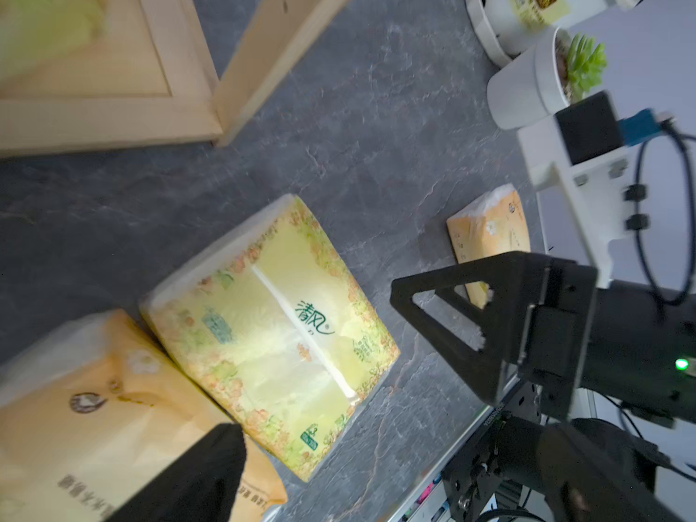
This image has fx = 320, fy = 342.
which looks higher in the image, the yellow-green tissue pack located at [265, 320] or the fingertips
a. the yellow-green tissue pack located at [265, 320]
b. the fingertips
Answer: a
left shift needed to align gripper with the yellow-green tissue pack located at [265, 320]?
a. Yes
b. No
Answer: a
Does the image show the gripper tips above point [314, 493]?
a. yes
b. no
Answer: a
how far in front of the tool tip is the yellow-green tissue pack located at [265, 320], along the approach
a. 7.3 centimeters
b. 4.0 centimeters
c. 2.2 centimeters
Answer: a
